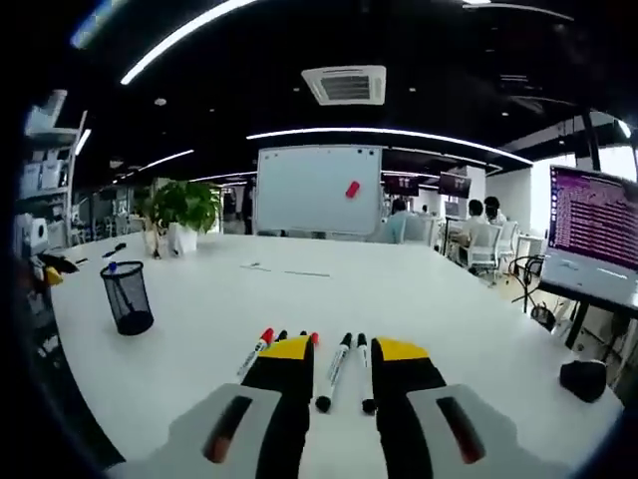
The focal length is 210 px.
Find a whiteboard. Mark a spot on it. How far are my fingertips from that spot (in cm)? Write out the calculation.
Where the fingertips would meet: at (351, 329), depth ≈ 12.8 cm
Whiteboard: at (304, 182), depth ≈ 141.4 cm
Ahead = object depth - fingertip depth = 141.4 - 12.8 = 128.6 cm
Right of the fingertips ≈ -21.8 cm
Down from the fingertips ≈ -48.5 cm
Total distance = sqrt(ahead^2 + right^2 + down^2) = sqrt(128.6^2 + (-21.8)^2 + (-48.5)^2) = 139.2 cm
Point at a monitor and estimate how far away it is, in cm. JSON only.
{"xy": [453, 185], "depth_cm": 289.5}
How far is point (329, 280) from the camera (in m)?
0.532
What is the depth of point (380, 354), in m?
0.091
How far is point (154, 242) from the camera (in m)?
0.677
